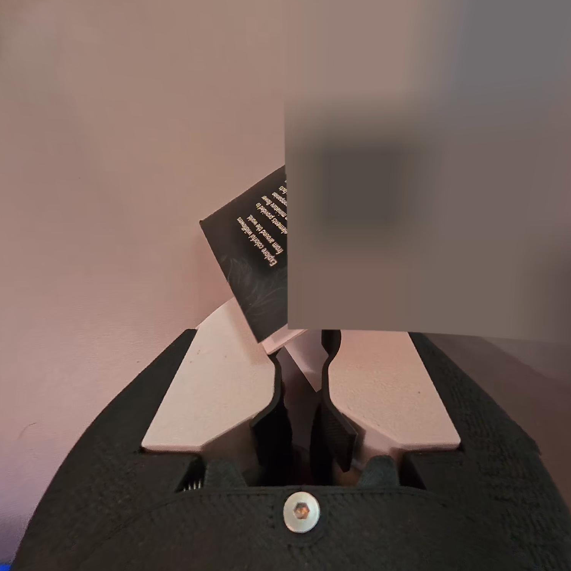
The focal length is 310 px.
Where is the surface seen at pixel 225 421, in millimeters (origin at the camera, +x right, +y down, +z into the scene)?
(-13, 30, 67)

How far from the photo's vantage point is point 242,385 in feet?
0.25

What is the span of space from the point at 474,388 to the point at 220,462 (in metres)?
0.06

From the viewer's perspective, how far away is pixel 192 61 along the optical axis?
196mm

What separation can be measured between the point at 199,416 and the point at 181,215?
0.411ft

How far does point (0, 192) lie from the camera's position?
0.19m

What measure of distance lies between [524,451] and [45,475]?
0.19 meters

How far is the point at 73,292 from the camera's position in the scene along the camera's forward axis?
0.17 meters

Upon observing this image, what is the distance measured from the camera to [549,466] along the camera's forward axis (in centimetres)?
11.2

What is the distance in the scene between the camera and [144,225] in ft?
0.56

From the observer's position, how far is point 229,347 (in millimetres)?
88

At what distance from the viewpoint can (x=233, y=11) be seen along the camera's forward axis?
0.20 metres

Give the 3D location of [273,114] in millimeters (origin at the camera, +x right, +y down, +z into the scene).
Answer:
(-6, -94, 177)

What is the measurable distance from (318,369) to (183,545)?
3.81 inches

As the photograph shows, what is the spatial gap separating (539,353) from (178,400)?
14.3 centimetres

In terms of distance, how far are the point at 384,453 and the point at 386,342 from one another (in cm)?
3.3

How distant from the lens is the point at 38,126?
200 mm

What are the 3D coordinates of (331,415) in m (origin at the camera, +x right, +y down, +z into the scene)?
(0.011, 0.030, 0.069)
